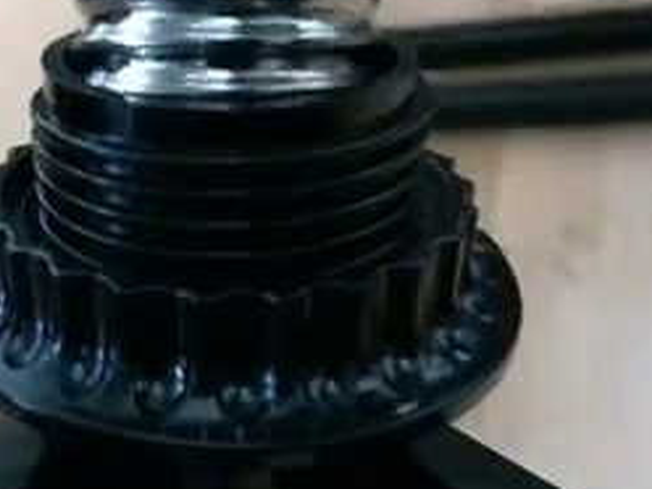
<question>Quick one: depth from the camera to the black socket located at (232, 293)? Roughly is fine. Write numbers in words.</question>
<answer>sixty-nine millimetres</answer>
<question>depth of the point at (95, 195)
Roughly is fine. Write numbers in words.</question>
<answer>seventy-one millimetres</answer>
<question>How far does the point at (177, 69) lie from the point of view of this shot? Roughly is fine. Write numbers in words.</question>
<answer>seventy millimetres</answer>
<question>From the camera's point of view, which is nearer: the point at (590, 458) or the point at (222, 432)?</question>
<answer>the point at (222, 432)</answer>
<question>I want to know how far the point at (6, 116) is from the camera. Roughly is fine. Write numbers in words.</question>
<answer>six hundred millimetres</answer>
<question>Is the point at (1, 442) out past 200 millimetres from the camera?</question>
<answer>no</answer>
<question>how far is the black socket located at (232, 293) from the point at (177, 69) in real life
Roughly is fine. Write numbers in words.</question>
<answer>nineteen millimetres</answer>
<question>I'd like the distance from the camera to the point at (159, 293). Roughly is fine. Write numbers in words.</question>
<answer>sixty-nine millimetres</answer>
